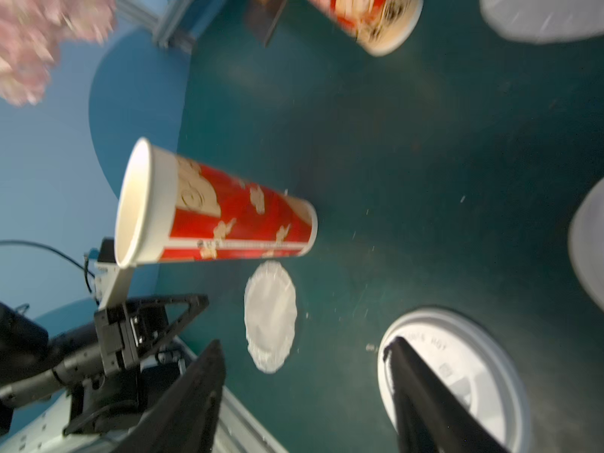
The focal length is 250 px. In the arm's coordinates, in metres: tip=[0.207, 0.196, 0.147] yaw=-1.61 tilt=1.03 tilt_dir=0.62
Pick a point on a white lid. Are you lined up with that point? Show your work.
White lid: at (456, 348)
Spot straight below the gripper: (428, 332)
Error right in the picture ~ 0.016 m
Error up in the picture ~ -0.007 m
Picture right, in the arm's axes = (cos(yaw), sin(yaw)) = (cos(-1.61), sin(-1.61)) = (-0.039, -0.999)
Picture up, in the arm's axes = (-sin(yaw), cos(yaw)) = (0.999, -0.039)
Move = error right * picture right + error up * picture up = 0.016 * (-0.039, -0.999) + (-0.007) * (0.999, -0.039) = (-0.008, -0.016) m
Goal = tip + move = (0.207, 0.196) + (-0.008, -0.016) = (0.199, 0.180) m
Length of the move = sqrt((-0.008)**2 + (-0.016)**2) = 0.018 m
Lined up (within 0.02 m)? 0.018 < 0.02, so yes
